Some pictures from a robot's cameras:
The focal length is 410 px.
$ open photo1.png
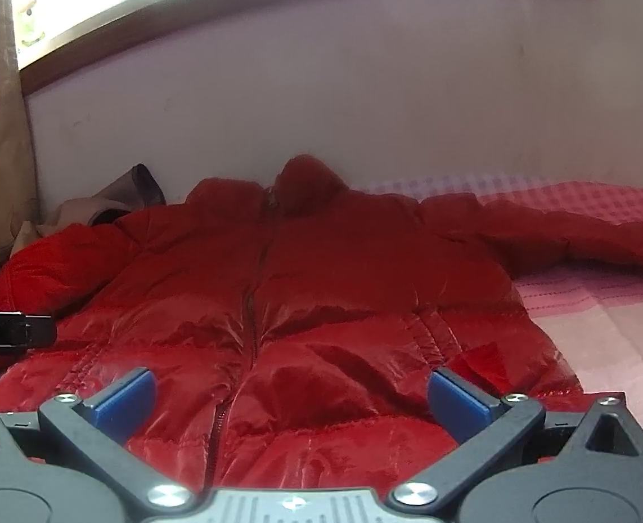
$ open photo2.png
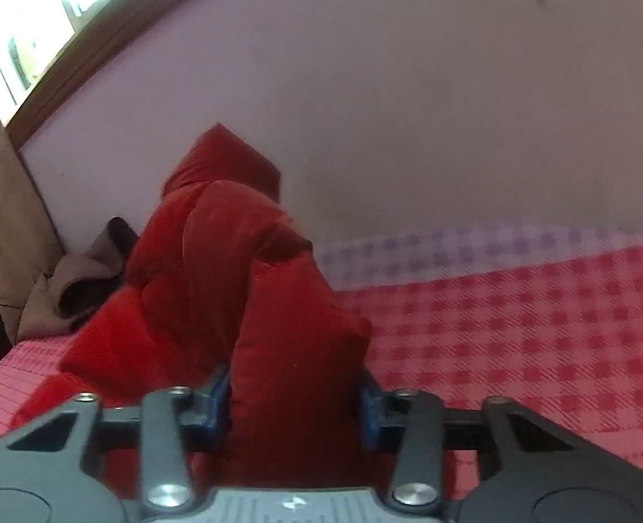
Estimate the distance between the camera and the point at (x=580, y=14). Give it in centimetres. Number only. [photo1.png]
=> 43.1
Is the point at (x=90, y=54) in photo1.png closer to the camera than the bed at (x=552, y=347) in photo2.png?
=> no
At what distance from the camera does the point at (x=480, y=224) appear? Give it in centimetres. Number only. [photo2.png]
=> 38.8
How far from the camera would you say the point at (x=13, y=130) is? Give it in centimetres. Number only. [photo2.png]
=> 69.4
